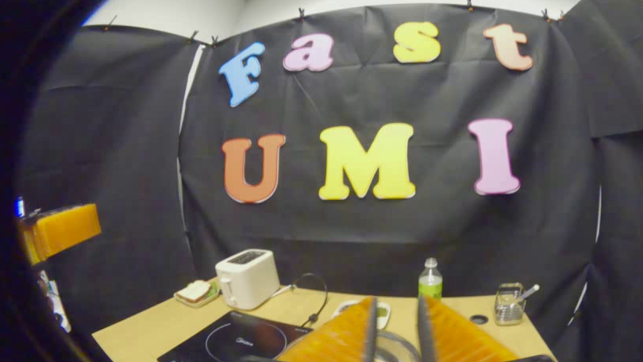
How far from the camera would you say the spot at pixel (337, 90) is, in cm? 100.3
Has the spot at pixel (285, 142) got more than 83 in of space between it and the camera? No.
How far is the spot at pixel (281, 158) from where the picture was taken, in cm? 102.6
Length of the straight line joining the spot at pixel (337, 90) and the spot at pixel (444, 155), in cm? 52.4
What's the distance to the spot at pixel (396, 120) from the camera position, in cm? 90.3
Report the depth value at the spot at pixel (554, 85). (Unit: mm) 629
